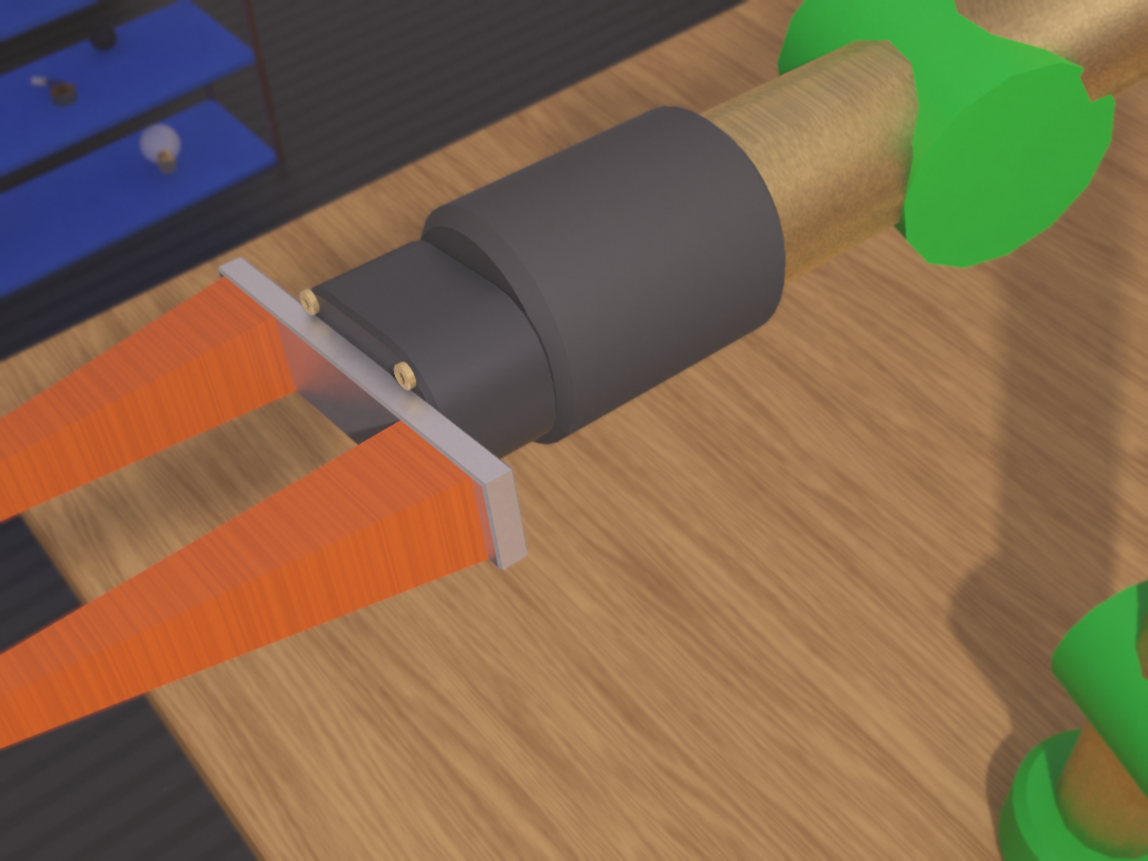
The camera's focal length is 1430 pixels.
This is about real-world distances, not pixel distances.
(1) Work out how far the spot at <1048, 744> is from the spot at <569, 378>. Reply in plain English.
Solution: They're about 14.0 inches apart.
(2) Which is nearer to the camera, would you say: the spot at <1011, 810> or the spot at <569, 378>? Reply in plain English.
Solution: Closer: the spot at <569, 378>
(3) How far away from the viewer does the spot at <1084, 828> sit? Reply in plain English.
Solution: The depth is 19.9 inches.
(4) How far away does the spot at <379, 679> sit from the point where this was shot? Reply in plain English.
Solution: Depth: 23.8 inches.
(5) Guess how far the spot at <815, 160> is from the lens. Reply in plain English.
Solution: 11.3 inches or so.
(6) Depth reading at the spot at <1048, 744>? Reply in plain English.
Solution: Maybe 21.2 inches.
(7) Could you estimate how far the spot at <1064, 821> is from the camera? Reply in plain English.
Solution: Maybe 20.3 inches.
